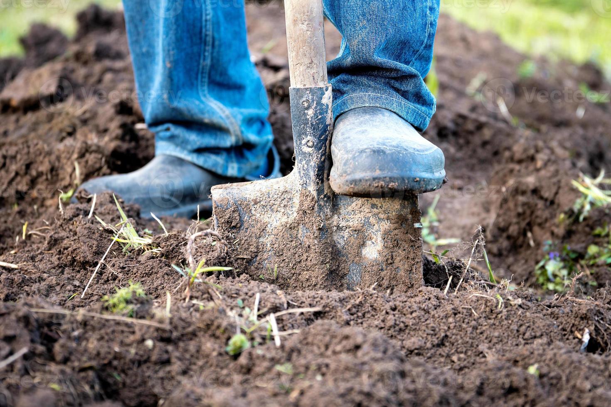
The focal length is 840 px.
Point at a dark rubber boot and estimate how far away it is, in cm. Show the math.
Position in the image: (162, 187)
Edges: (80, 186), (243, 180)
Apparent size = sqrt((243 - 80)**2 + (186 - 180)**2) = 163 px
True size ~ 20.6 cm
Distance from the camera = focal length * true size / apparent size = 840 * 20.6 / 163 = 106.2 cm
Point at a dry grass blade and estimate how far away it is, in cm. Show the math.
Position in the image: (101, 317)
Edges: (28, 308), (169, 327)
Apparent size = sqrt((169 - 28)**2 + (327 - 308)**2) = 142 px
True size ~ 12.3 cm
Distance from the camera = focal length * true size / apparent size = 840 * 12.3 / 142 = 72.8 cm
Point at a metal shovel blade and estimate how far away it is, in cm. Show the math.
Position in the image: (318, 220)
Edges: (218, 185), (421, 284)
Apparent size = sqrt((421 - 218)**2 + (284 - 185)**2) = 226 px
True size ~ 23.2 cm
Distance from the camera = focal length * true size / apparent size = 840 * 23.2 / 226 = 86.2 cm
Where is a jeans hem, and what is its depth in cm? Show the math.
Position in the image: (218, 160)
Edges: (154, 149), (279, 171)
Apparent size = sqrt((279 - 154)**2 + (171 - 149)**2) = 127 px
True size ~ 16.3 cm
Distance from the camera = focal length * true size / apparent size = 840 * 16.3 / 127 = 107.8 cm
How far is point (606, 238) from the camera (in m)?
1.045
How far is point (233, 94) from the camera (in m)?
1.077
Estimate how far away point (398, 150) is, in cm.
80.6
